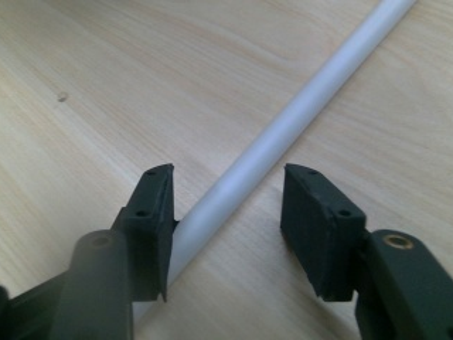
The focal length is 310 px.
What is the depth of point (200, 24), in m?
0.165
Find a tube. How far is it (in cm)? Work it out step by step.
Location: (297, 118)
Endpoints: (270, 124), (291, 142)
Size in the image = sqrt((291 - 270)**2 + (142 - 124)**2) = 28 px
Physical size ~ 1.2 cm
Depth = focal length * physical size / size in the image = 310 * 1.2 / 28 = 13.3 cm
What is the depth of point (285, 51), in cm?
14.8
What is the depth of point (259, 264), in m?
0.108
